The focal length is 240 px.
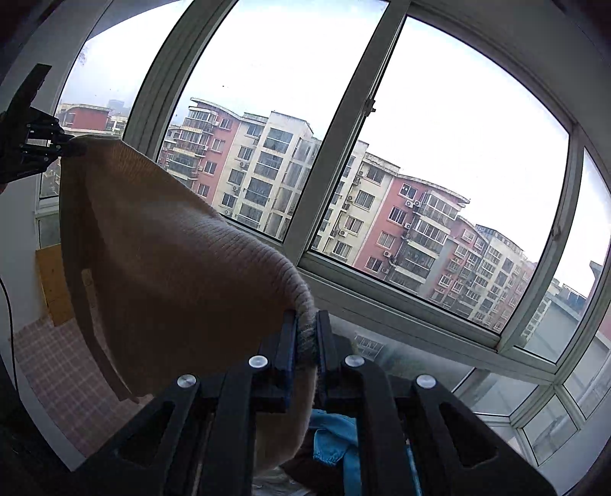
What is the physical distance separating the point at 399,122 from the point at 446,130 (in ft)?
0.49

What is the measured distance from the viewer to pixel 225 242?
0.14 m

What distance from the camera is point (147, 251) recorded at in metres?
0.15

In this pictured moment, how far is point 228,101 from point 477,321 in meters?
1.16

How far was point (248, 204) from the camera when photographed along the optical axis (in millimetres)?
709

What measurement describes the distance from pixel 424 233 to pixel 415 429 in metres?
0.67

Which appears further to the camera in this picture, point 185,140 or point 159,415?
point 185,140

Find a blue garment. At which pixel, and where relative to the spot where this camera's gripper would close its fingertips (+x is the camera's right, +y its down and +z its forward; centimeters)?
(336,439), offset (7.0, 40.3, 29.9)

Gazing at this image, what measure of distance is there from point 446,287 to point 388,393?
29.38 inches

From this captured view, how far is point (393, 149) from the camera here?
1.915 feet

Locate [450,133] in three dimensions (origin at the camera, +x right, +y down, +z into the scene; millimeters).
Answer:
(421, -353, 525)

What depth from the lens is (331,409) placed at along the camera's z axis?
67 millimetres

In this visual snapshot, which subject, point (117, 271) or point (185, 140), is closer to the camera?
point (117, 271)

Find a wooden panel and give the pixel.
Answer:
(54, 282)

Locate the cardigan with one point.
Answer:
(172, 275)

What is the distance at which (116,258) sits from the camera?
151mm

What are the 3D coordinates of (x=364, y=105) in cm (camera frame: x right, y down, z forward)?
(15.5, -39.8, 52.3)

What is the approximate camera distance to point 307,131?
2.001ft

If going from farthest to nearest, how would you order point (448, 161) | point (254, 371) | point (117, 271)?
point (448, 161), point (117, 271), point (254, 371)

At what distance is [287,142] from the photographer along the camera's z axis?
2.075ft
